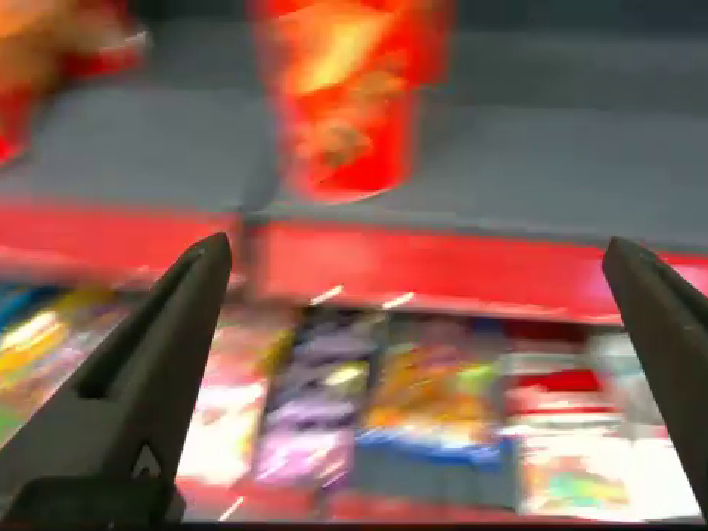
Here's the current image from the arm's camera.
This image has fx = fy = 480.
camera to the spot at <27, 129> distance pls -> I'd say 349 mm.
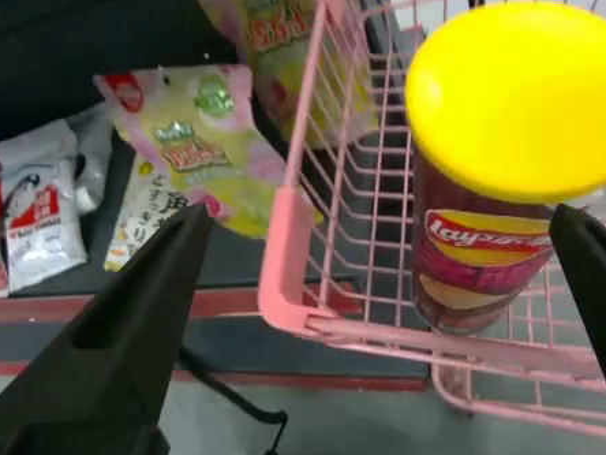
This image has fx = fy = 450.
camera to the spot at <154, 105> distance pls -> I'd say 408 mm.
